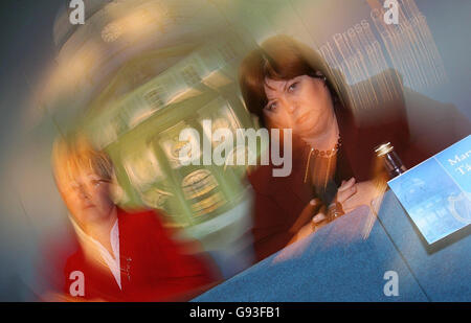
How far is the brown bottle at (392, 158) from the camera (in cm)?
214.1
